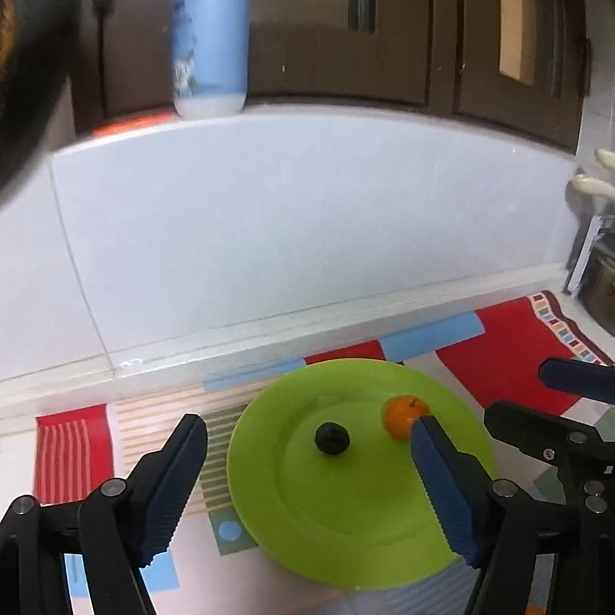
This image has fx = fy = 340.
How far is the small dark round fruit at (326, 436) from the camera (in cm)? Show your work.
Physical size ≈ 3.0 cm
Edges: (315, 431), (348, 447)
Size in the image = sqrt((348 - 315)^2 + (447 - 431)^2) = 37 px
Distance from the camera = focal length * physical size / size in the image = 340 * 3.0 / 37 = 27.6 cm
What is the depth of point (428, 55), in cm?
27.8
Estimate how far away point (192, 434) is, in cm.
10.3
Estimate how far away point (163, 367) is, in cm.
30.0
